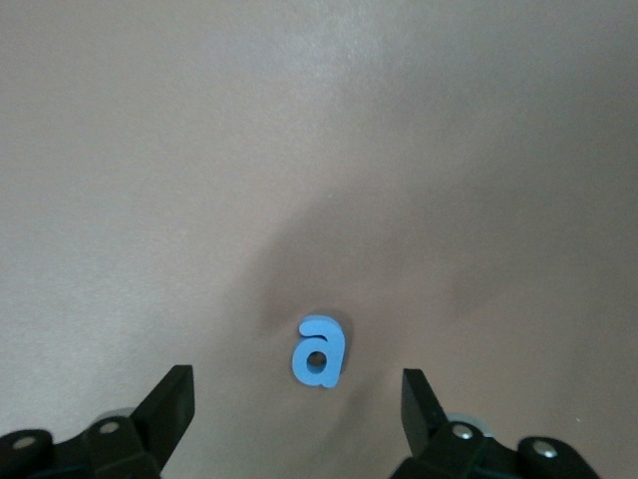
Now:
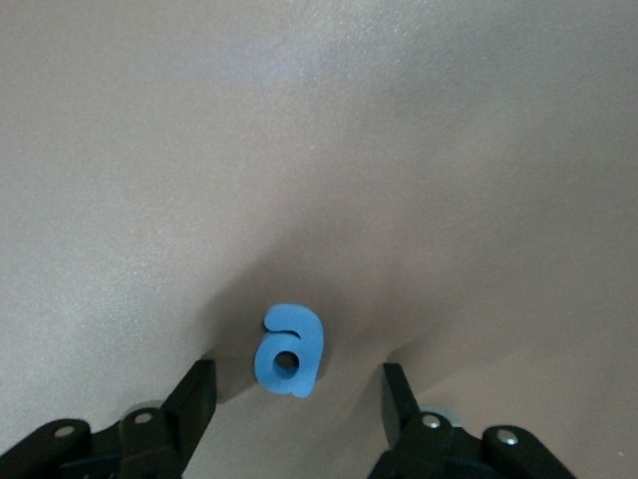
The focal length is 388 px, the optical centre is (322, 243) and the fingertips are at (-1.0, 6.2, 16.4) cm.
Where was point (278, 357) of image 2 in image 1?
[310, 356]
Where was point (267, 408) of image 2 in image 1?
[302, 397]
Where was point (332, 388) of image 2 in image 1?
[353, 380]
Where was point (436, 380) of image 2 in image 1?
[438, 371]
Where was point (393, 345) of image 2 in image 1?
[402, 343]
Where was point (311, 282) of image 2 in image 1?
[332, 294]
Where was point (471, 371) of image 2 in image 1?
[465, 365]
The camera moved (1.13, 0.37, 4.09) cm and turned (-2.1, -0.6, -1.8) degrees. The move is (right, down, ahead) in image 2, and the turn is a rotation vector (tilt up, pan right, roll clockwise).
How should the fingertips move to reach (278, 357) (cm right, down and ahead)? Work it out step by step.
In image 1: (310, 356)
Lens distortion: small
Corrected for the turn = (310, 356) rotated by (2.1, 0.6, 1.8) degrees = (311, 340)
Shift in x = 311 - 278 = 33 px
Pixels from centre = 311 - 322 = -11 px
Depth = (focal length · move right - pixels from centre · move ahead) / shift = (388 · 1.13 - (-11) · 4.09) / 33 = (438.44 - (-44.99)) / 33 = 483.43 / 33 = 14.6 cm
Right of the camera = (x - centre x) · depth / focal length = (278 - 322) · 14.6 / 388 = -1.7 cm
Down from the camera = (y - centre y) · depth / focal length = (357 - 243) · 14.6 / 388 = 4.3 cm
From the fingertips = (right, down, depth) - fingertips = (-1.7, 4.3, 14.6) - (-1.0, 6.2, 16.4) = (-0.7, -1.9, -1.8) cm
Between the fingers? no
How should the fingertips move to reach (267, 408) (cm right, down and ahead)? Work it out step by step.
In image 1: (302, 397)
Lens distortion: small
Corrected for the turn = (302, 397) rotated by (2.1, 0.6, 1.8) degrees = (302, 380)
Shift in x = 302 - 267 = 35 px
Pixels from centre = 302 - 322 = -20 px
Depth = (focal length · move right - pixels from centre · move ahead) / shift = (388 · 1.13 - (-20) · 4.09) / 35 = (438.44 - (-81.8)) / 35 = 520.24 / 35 = 14.9 cm
Right of the camera = (x - centre x) · depth / focal length = (267 - 322) · 14.9 / 388 = -2.1 cm
Down from the camera = (y - centre y) · depth / focal length = (408 - 243) · 14.9 / 388 = 6.3 cm
From the fingertips = (right, down, depth) - fingertips = (-2.1, 6.3, 14.9) - (-1.0, 6.2, 16.4) = (-1.1, 0.1, -1.5) cm
Between the fingers? yes
